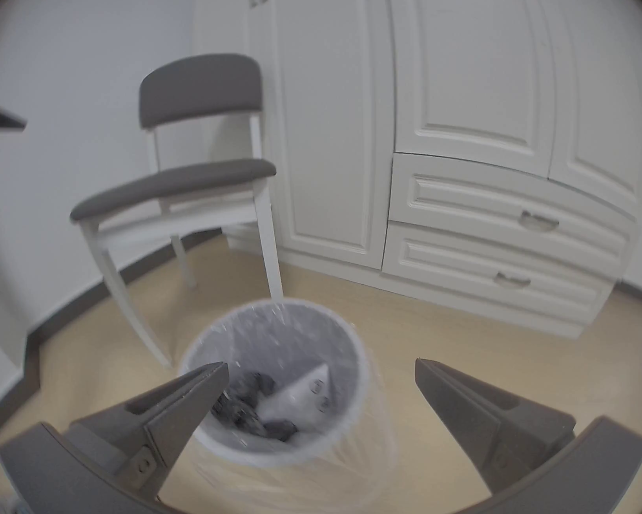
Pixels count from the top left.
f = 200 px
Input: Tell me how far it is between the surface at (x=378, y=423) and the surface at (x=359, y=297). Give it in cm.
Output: Looks like 40.1 cm.
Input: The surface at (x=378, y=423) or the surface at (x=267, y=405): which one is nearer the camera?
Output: Pretty sure it's the surface at (x=267, y=405).
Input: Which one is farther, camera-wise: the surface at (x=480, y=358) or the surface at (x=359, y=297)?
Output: I think the surface at (x=359, y=297).
